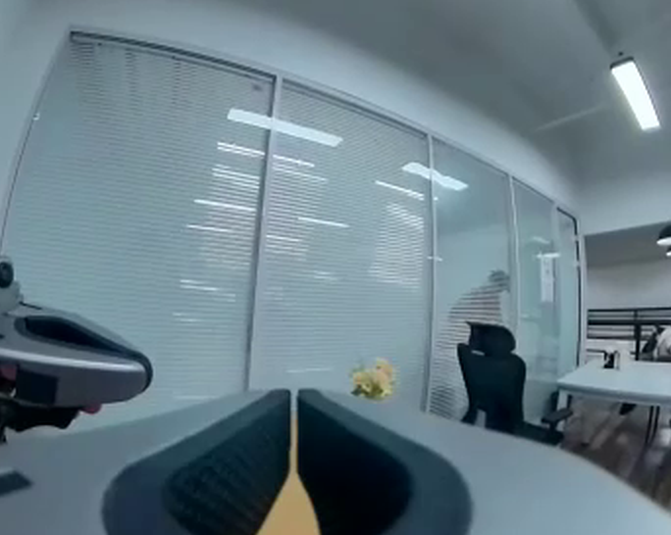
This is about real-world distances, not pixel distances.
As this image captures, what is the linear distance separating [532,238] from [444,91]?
1.59 metres

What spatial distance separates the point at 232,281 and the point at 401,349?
1026mm

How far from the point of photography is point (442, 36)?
84.31 inches

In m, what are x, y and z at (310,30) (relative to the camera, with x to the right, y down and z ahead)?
(-0.103, -1.433, 1.475)

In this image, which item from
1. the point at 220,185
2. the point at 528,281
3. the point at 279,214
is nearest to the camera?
the point at 220,185

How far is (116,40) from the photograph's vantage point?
914 mm

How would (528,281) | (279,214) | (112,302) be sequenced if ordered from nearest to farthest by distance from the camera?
1. (112,302)
2. (279,214)
3. (528,281)

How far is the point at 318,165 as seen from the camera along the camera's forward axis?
1443 millimetres

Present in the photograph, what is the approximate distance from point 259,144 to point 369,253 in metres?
0.79

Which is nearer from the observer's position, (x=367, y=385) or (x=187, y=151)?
(x=367, y=385)

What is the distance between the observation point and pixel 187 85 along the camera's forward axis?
1106mm

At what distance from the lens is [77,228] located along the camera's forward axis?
0.88 metres

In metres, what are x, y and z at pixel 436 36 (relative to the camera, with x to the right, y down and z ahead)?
(0.937, -1.942, 2.097)

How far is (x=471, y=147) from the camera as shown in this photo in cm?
217.6

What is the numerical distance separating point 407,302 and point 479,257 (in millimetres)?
814

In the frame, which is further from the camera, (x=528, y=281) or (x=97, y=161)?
(x=528, y=281)

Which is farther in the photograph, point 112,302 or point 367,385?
point 112,302

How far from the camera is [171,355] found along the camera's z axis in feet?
3.49

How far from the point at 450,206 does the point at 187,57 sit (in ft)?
5.94

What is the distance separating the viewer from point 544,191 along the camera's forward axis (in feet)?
9.41

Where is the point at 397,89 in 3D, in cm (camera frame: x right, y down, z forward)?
(44.8, -118.5, 180.0)

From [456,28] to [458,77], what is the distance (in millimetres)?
505

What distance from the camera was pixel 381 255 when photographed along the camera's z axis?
1.62 metres
